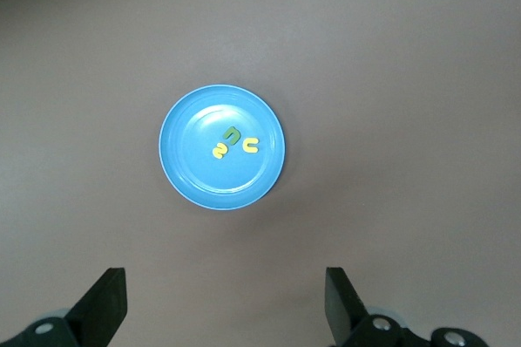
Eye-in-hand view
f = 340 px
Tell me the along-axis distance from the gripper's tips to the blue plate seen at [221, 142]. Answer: Around 0.378 m.
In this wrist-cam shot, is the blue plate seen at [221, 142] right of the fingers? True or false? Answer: False.
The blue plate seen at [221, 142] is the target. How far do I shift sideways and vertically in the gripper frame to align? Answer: Left by 0.033 m / up by 0.036 m.
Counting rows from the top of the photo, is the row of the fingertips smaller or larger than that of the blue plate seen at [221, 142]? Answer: Larger.
